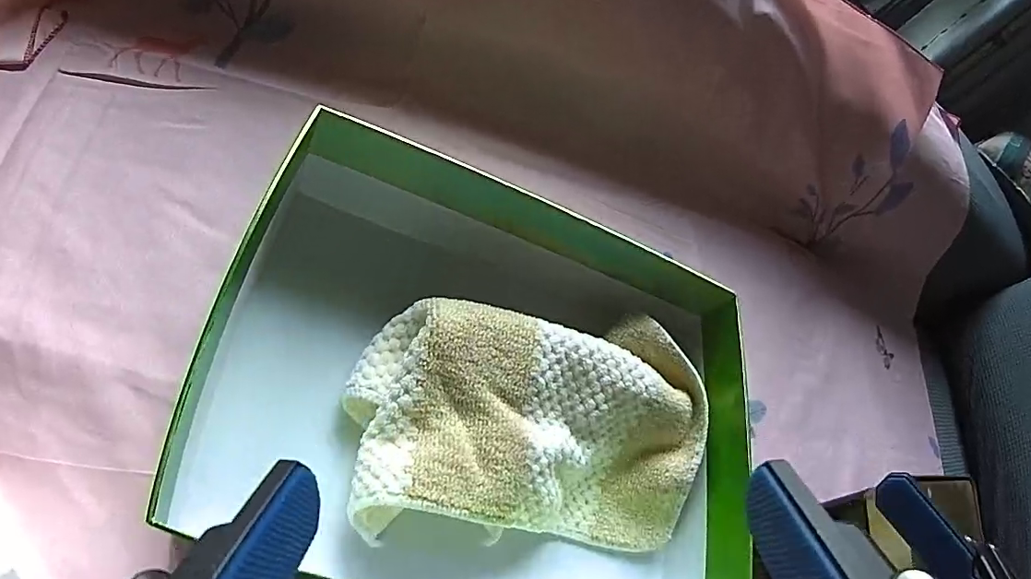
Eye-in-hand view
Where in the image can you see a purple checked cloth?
I can't see the purple checked cloth here.
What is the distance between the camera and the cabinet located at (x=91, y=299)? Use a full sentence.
I can't tell, because I don't see any cabinet.
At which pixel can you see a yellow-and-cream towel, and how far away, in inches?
(x=528, y=424), 11 inches
